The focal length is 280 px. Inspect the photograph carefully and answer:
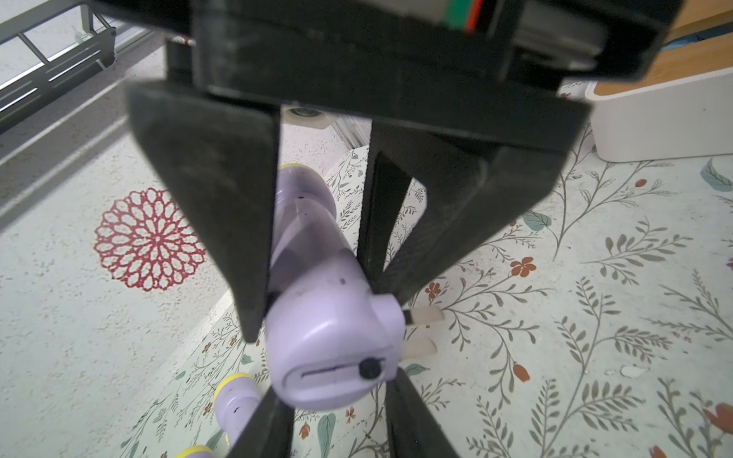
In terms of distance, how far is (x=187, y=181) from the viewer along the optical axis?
0.149 ft

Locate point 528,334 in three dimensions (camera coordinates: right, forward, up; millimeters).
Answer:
(110, 200, -67)

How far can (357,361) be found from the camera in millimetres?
75

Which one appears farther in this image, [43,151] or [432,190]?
[43,151]

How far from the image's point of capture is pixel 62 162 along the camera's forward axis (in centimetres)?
37.5

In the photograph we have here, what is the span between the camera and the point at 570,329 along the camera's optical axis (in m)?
0.19

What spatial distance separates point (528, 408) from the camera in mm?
174

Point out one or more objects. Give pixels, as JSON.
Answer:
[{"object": "plug", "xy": [424, 318]}, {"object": "wooden lid", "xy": [694, 61]}]

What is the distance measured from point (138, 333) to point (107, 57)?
41.0 cm

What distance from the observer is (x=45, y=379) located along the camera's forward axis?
0.37 m

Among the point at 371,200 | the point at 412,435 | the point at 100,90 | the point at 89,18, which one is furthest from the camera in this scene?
the point at 100,90

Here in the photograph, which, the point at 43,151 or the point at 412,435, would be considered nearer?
the point at 412,435

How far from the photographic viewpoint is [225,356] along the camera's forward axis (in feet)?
1.31

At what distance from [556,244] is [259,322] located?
0.23 meters

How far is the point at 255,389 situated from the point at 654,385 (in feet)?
1.01

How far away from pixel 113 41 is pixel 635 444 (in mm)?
636

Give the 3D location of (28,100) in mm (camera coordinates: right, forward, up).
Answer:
(-427, 313, 153)

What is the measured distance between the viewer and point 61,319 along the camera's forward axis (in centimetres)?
38.2
